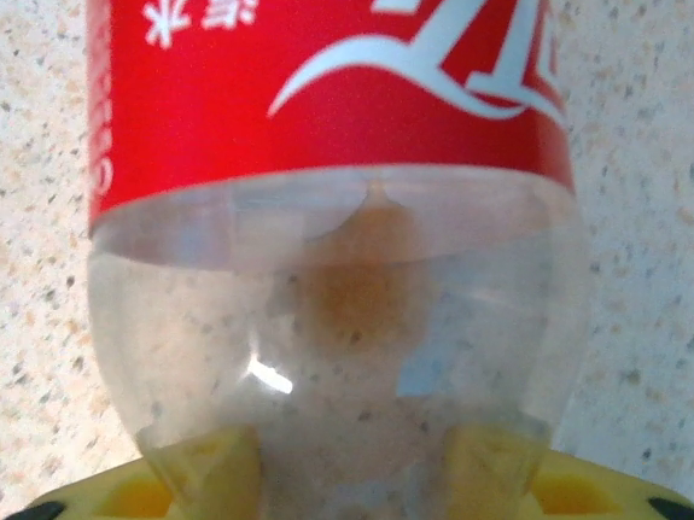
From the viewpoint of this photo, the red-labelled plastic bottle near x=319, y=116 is 65 mm away.
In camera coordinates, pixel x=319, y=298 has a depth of 95 mm.
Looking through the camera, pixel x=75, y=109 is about 106 mm away.
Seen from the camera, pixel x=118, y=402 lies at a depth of 97 mm.
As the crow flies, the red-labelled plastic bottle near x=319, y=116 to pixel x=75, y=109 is 72 mm.
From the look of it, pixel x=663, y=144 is 99 mm from the camera.
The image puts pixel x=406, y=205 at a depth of 95 mm.
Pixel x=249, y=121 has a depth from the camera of 66 mm.
